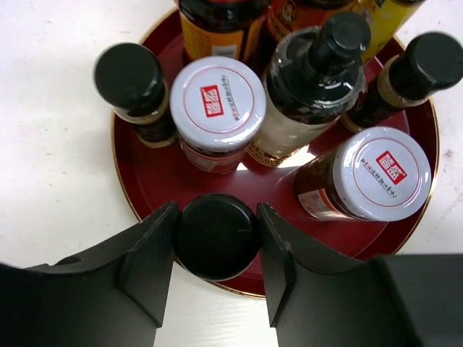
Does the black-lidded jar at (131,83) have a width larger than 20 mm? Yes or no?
Yes
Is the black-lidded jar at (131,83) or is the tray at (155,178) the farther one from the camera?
Given the black-lidded jar at (131,83) and the tray at (155,178), the farther one from the lens is the tray.
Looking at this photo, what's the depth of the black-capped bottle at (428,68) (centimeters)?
The range from the camera to the black-capped bottle at (428,68) is 17.9 cm.
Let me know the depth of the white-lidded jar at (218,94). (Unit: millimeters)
The z-distance from the camera to the white-lidded jar at (218,94) is 178 mm.
